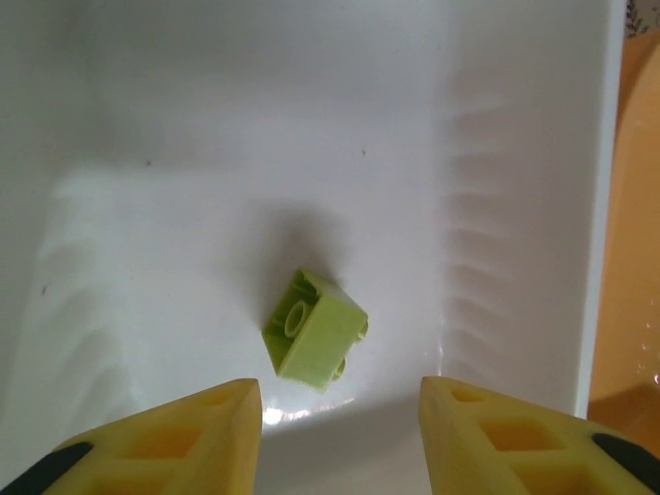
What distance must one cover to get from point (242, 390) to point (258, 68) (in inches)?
4.18

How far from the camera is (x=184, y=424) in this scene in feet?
0.233

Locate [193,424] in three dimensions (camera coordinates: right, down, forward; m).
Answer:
(-0.025, 0.031, 0.071)

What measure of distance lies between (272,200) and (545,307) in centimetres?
10.2

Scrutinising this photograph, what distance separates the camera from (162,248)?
14.2cm

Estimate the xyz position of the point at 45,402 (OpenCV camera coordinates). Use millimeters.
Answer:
(-88, 47, 122)

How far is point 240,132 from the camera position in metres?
0.141

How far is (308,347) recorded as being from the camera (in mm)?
136

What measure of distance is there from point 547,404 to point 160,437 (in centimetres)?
12.7

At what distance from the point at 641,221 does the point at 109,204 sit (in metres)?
0.258

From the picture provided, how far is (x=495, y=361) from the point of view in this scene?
0.155m

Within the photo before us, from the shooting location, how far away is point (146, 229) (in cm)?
13.9

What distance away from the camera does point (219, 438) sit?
65 millimetres

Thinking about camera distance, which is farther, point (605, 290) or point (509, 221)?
point (605, 290)

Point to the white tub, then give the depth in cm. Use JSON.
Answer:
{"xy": [516, 155], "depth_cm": 13.5}

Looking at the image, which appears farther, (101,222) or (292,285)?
(292,285)

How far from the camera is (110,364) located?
0.145 meters

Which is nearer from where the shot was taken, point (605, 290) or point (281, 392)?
point (281, 392)
